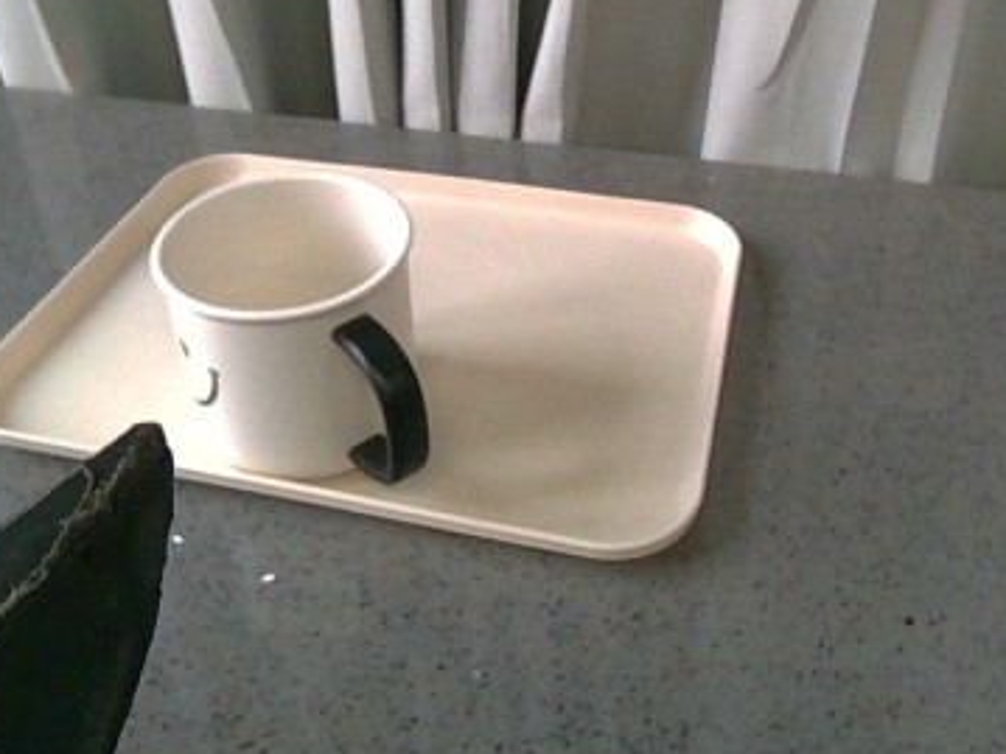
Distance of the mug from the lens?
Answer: 46.6 centimeters.
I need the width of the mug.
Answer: 8.2 centimeters.
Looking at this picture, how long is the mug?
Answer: 12.0 centimeters.
